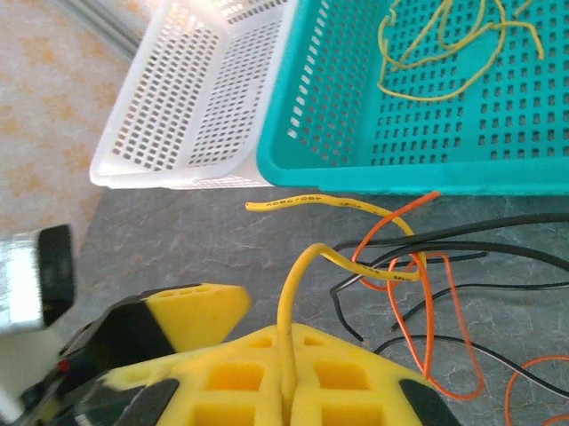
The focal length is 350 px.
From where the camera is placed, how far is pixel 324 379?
0.07 metres

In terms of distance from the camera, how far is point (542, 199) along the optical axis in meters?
0.24

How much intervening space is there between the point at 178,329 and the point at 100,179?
249 millimetres

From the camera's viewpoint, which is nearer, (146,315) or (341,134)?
(146,315)

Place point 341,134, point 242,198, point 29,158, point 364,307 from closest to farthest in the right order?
point 364,307
point 341,134
point 242,198
point 29,158

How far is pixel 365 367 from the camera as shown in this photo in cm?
6.8

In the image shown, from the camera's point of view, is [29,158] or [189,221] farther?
[29,158]

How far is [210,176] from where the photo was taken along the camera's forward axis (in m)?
0.29

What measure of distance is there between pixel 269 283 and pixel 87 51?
604 millimetres

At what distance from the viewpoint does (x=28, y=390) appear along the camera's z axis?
0.14 meters

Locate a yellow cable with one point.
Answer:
(286,293)

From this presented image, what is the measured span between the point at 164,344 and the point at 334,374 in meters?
0.17

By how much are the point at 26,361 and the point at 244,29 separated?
516 millimetres

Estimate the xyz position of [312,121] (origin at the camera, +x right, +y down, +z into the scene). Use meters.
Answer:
(0.021, -0.076, 0.297)

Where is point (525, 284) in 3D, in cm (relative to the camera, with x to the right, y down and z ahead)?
(16.0, 5.0, 23.2)

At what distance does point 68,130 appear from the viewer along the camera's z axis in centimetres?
63.0

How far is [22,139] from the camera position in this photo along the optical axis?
0.57 m

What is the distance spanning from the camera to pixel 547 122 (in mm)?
258
